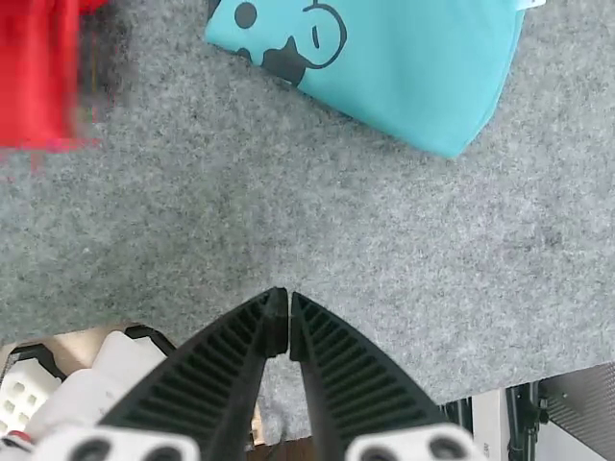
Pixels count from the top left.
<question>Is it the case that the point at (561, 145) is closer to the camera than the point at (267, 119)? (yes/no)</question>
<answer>No.</answer>
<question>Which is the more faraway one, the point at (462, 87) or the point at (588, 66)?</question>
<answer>The point at (588, 66).</answer>
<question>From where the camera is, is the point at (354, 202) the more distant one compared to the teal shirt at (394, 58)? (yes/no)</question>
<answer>Yes.</answer>
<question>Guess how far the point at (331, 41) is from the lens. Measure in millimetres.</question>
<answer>207 mm.</answer>
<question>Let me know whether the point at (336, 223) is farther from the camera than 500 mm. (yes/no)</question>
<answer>No.</answer>
